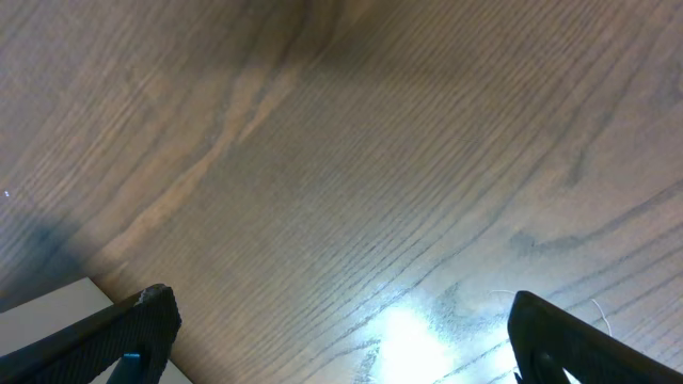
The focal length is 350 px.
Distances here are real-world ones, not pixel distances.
Give me the direct distance from the spot at pixel (201, 249) to the spot at pixel (446, 302). Answer: About 0.191 m.
What depth does the camera see the spot at pixel (446, 302) at? Answer: About 0.248 m.
How far away from the viewer does the spot at pixel (30, 30) sit? Answer: About 0.272 m.
The spot at pixel (295, 78) closer than the spot at pixel (112, 299)? True or false? Answer: True.
What's the depth to the spot at pixel (201, 249)? Answer: About 0.272 m.
